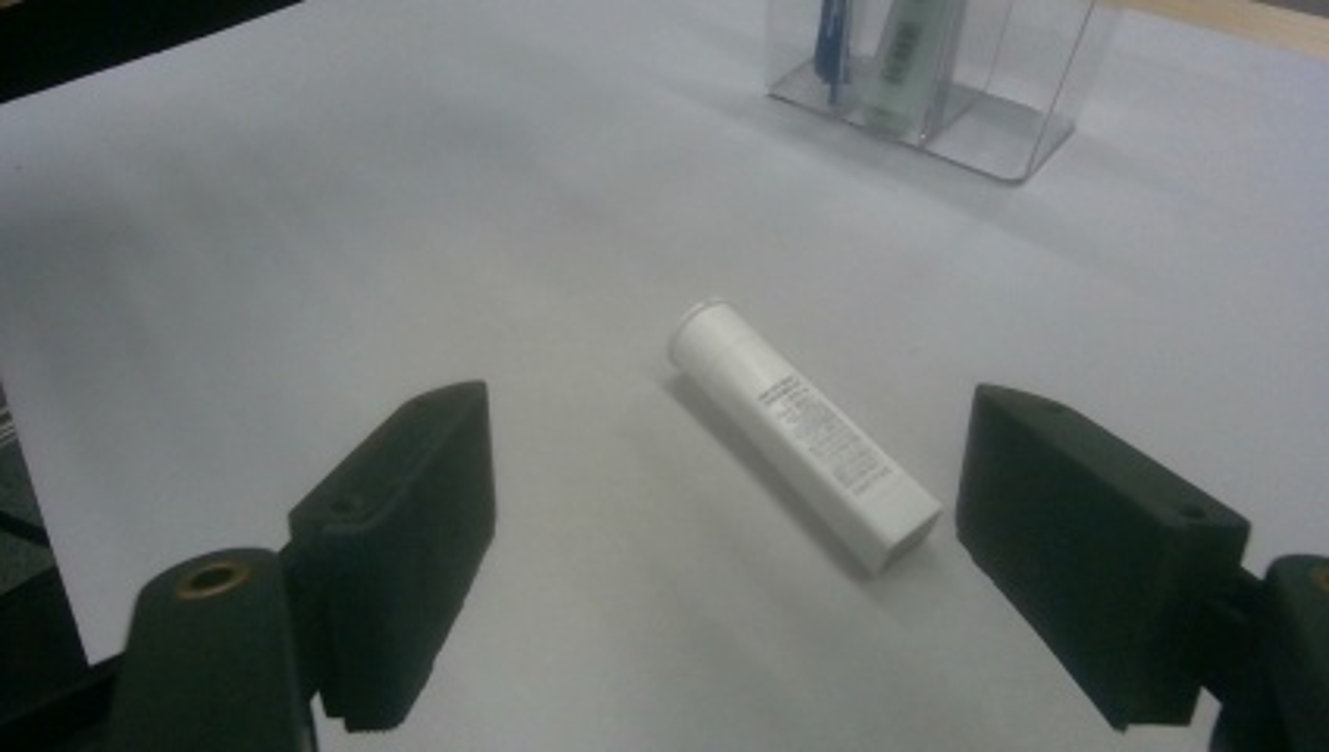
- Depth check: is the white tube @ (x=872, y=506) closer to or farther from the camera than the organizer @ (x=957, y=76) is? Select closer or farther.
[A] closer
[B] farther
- A
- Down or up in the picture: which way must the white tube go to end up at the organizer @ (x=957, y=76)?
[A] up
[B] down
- A
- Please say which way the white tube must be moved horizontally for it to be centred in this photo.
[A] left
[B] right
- A
